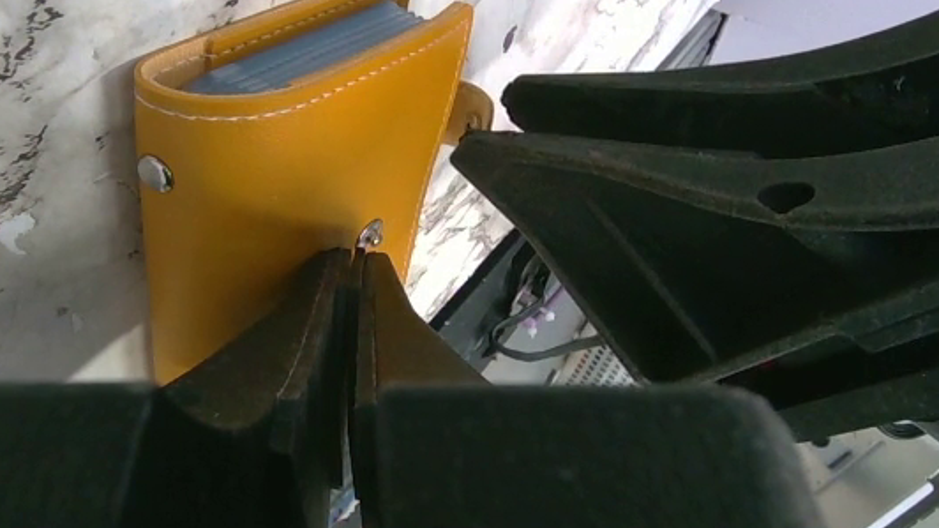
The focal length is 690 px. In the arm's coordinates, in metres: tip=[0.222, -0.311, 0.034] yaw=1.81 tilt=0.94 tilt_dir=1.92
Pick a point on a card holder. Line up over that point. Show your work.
Card holder: pixel (260, 181)
Going straight down, the gripper lands at: (268, 220)
Gap right in the picture ≈ -0.017 m
Gap up in the picture ≈ 0.039 m
Picture right, in the arm's axes = (cos(yaw), sin(yaw)) = (cos(1.81), sin(1.81)) = (-0.237, 0.972)
Picture up, in the arm's axes = (-sin(yaw), cos(yaw)) = (-0.972, -0.237)
Move = gap right × picture right + gap up × picture up = -0.017 × (-0.237, 0.972) + 0.039 × (-0.972, -0.237) = (-0.034, -0.026) m
New position = tip + move = (0.222, -0.311) + (-0.034, -0.026) = (0.188, -0.337) m
Length of the move = √((-0.034)² + (-0.026)²) = 0.043 m
Lined up already (within 0.02 m)? 0.043 ≥ 0.02, so no
